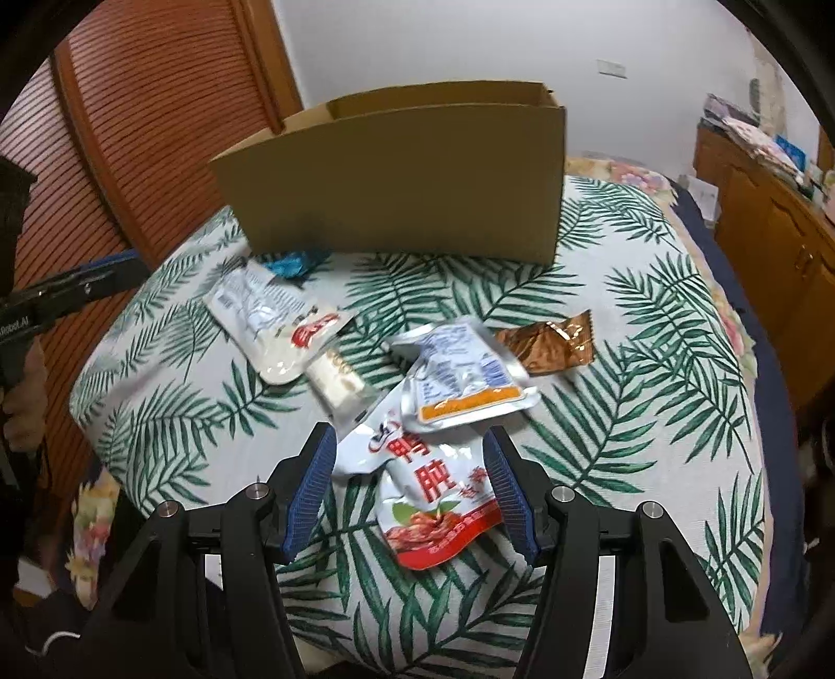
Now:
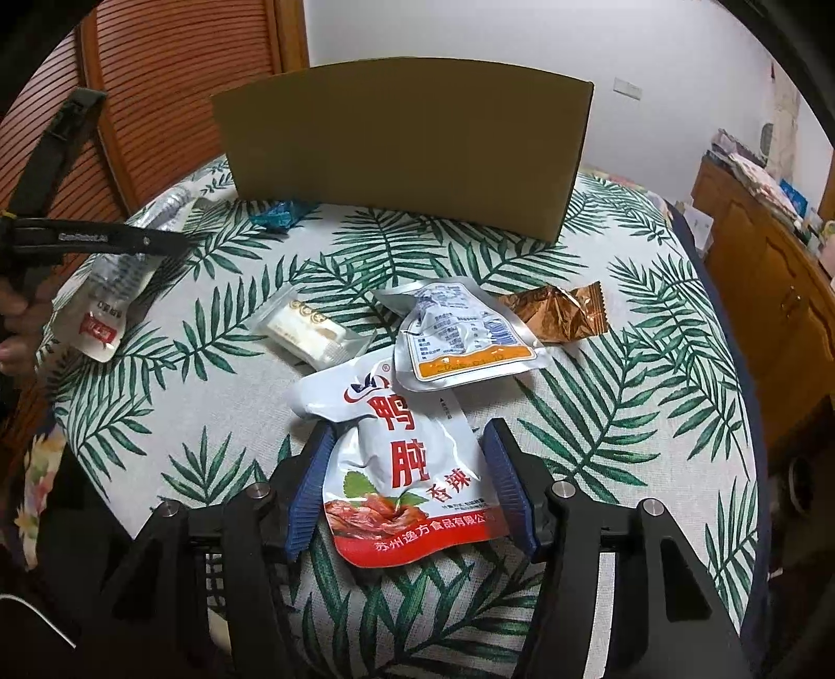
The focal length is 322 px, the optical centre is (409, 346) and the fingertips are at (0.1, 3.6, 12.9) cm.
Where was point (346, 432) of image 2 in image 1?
[380, 476]
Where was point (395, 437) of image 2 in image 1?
[416, 465]
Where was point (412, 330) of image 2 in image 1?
[418, 375]
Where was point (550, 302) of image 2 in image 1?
[543, 337]
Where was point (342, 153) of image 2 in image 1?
[342, 206]
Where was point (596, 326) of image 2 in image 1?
[586, 355]
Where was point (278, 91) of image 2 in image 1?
[277, 152]
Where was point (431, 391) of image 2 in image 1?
[431, 431]
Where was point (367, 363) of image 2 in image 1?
[381, 412]
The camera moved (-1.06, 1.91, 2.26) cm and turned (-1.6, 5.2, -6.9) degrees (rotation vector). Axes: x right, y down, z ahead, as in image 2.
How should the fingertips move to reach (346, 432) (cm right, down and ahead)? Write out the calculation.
Same point in image 1: (380, 476)
Lens distortion: too large to triangulate
Depth ≈ 11.4 cm
Right of the camera ≈ -2.3 cm
Down from the camera ≈ 3.2 cm
Offset = (right, down, depth) - fingertips = (-2.3, 3.2, 11.4) - (0.1, 3.6, 12.9) = (-2.4, -0.4, -1.5) cm
Would closing now pinch that exact spot? maybe
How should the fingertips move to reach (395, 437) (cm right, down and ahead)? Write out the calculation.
Same point in image 1: (416, 465)
Lens distortion: too large to triangulate
Depth ≈ 11.1 cm
Right of the camera = (x - centre x) * depth / focal length = (395 - 409) * 11.1 / 322 = -0.5 cm
Down from the camera = (y - centre y) * depth / focal length = (437 - 346) * 11.1 / 322 = 3.1 cm
Offset = (right, down, depth) - fingertips = (-0.5, 3.1, 11.1) - (0.1, 3.6, 12.9) = (-0.6, -0.5, -1.8) cm
Would closing now pinch that exact spot? yes
